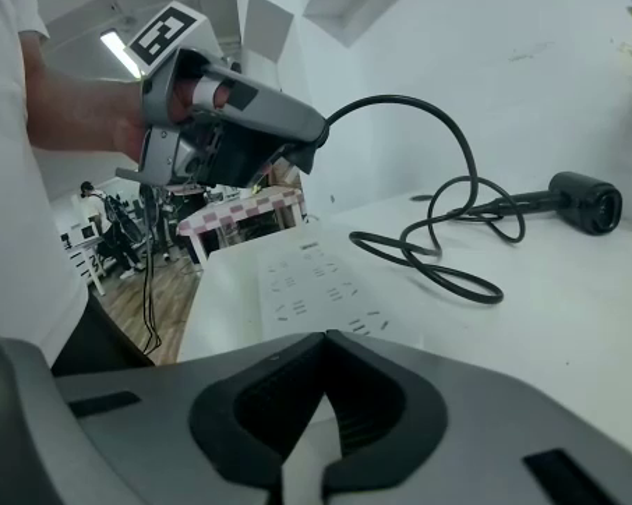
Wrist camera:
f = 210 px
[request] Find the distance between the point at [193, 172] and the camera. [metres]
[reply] 0.171
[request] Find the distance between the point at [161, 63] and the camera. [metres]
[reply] 0.102
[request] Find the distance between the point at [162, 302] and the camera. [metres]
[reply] 2.012
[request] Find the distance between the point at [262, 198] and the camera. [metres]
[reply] 1.377
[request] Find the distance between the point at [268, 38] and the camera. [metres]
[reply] 0.701
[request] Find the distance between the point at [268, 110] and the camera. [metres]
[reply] 0.132
